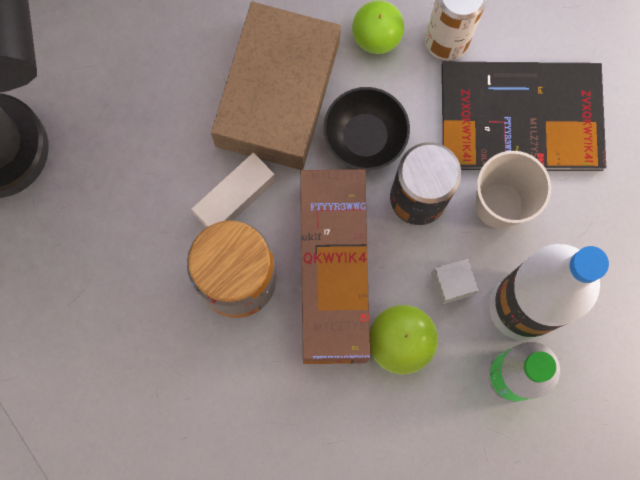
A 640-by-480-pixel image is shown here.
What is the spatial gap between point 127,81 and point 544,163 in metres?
0.495

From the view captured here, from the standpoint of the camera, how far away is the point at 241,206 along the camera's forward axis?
1210 millimetres

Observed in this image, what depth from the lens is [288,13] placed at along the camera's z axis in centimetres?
122.1

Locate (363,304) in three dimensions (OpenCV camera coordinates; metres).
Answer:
(0.046, 0.069, 1.148)

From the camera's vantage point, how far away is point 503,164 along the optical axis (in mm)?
1189

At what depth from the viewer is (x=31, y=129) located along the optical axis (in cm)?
121.7

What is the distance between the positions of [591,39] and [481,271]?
312mm

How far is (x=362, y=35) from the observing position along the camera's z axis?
48.53 inches

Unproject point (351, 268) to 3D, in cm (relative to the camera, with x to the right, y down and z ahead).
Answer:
(3.4, 3.1, 115.5)

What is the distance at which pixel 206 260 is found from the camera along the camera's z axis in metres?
1.095

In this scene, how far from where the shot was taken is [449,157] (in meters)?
1.127

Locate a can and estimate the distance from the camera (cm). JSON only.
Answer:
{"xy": [452, 27], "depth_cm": 117.1}

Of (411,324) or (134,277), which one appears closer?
(411,324)

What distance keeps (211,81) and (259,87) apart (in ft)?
0.289

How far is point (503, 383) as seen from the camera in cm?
112.6

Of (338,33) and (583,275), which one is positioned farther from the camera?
(338,33)

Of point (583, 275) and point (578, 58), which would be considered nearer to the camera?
point (583, 275)

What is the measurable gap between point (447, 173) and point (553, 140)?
0.617 ft
